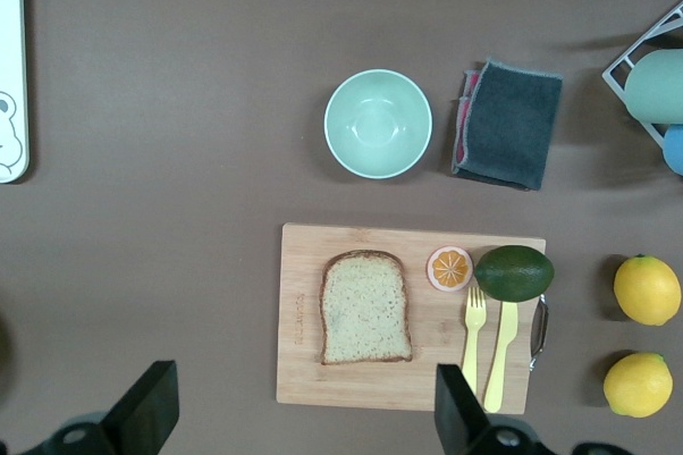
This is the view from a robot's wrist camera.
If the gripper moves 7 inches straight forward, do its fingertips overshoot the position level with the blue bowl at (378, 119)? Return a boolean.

false

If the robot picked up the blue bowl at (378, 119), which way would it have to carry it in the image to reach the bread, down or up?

down

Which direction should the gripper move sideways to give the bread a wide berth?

left

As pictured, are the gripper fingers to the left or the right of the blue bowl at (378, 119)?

left

